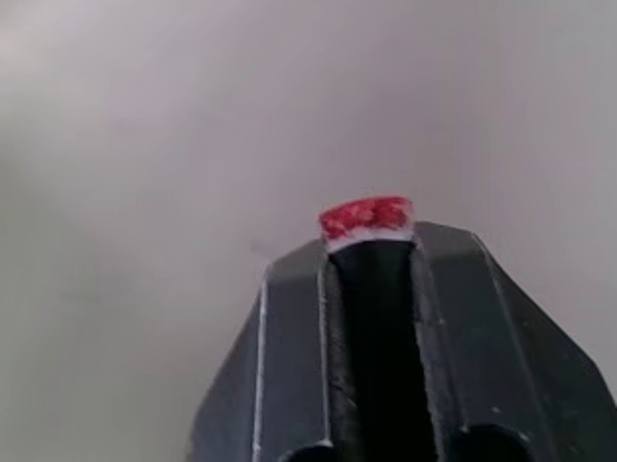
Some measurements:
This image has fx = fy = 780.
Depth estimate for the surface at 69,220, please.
About 13.0 cm.
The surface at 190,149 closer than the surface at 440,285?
No.
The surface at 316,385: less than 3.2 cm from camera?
No.
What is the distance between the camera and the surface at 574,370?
About 6.9 cm.
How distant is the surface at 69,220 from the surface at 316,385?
About 7.6 cm.
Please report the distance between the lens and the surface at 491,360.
About 6.8 cm.
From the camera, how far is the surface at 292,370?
About 7.0 cm.
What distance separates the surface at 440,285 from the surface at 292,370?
About 1.8 cm.
